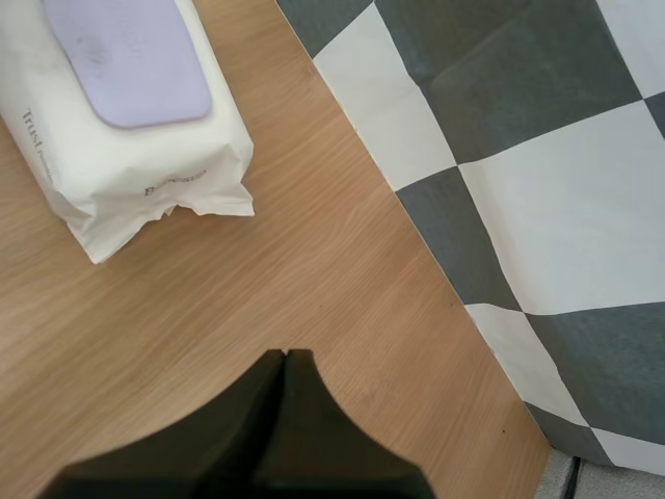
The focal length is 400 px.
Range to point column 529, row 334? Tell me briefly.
Seen from the camera, point column 529, row 334 lies at a depth of 40.6 cm.
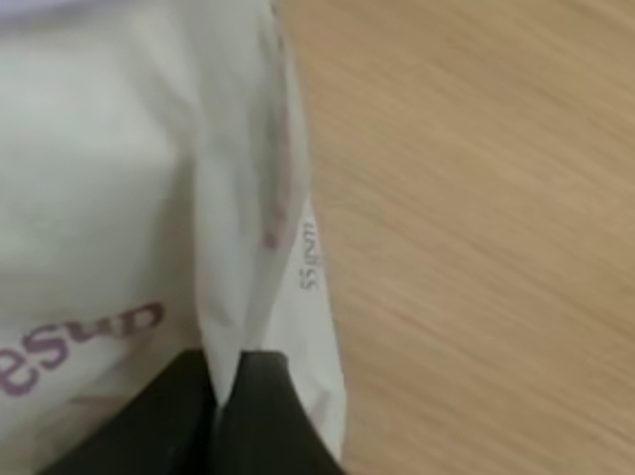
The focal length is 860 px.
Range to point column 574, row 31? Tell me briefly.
Seen from the camera, point column 574, row 31 lies at a depth of 23.6 cm.
